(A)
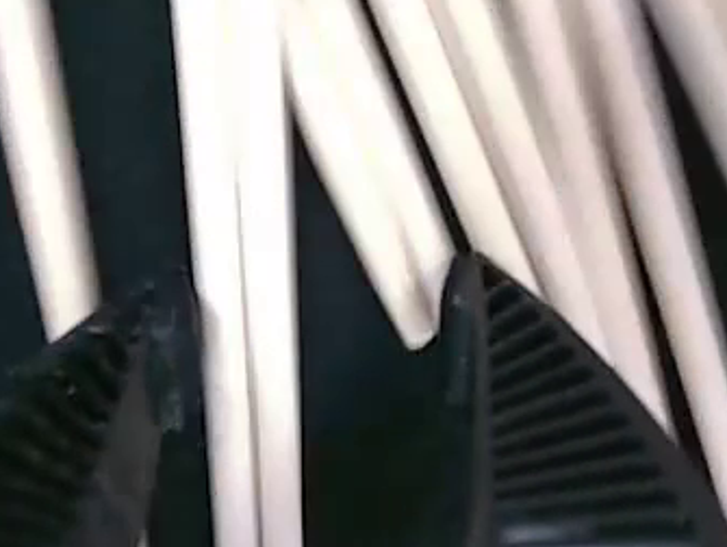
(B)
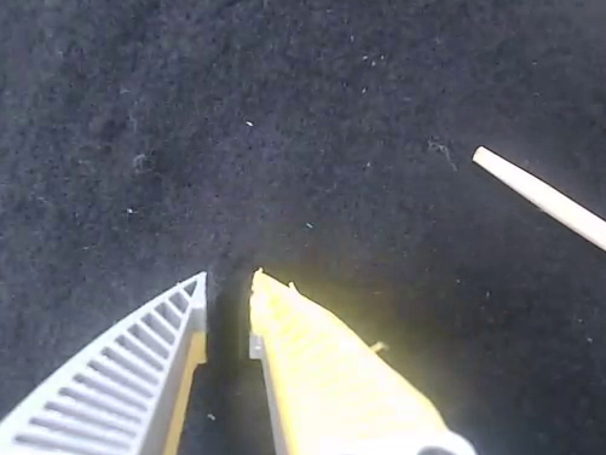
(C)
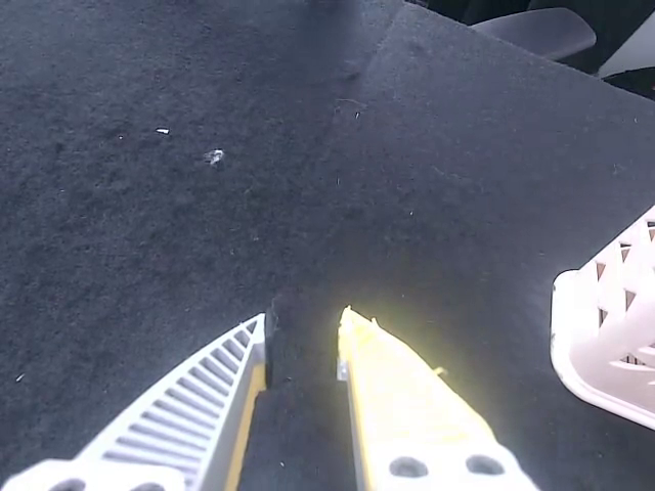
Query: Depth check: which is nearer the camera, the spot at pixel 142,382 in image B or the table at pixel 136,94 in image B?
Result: the spot at pixel 142,382 in image B
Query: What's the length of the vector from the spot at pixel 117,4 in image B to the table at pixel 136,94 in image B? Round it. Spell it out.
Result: two centimetres
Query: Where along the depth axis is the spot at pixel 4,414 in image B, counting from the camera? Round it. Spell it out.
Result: twelve centimetres
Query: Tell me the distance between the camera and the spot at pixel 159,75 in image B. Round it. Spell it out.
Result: thirteen centimetres
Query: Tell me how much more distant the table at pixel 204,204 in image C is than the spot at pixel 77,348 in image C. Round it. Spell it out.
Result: five centimetres
